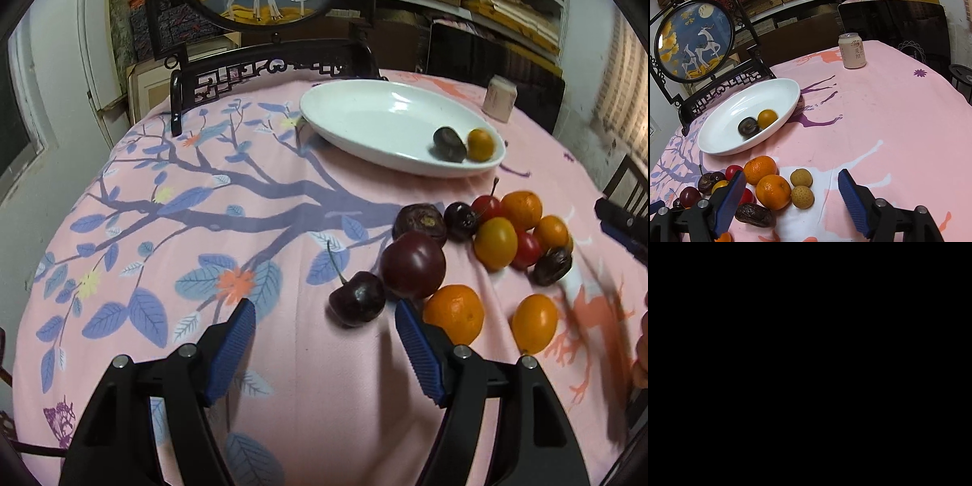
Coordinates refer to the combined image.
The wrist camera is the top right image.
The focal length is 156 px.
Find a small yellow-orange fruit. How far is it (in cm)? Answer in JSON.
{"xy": [767, 118], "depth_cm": 26.9}
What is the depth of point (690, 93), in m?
1.334
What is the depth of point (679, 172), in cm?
30.6
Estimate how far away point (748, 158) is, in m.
0.249
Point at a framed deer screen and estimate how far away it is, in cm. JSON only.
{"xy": [694, 39], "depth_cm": 37.5}
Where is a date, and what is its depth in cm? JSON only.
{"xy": [754, 214], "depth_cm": 13.9}
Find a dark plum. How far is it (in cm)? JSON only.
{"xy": [748, 126], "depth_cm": 27.6}
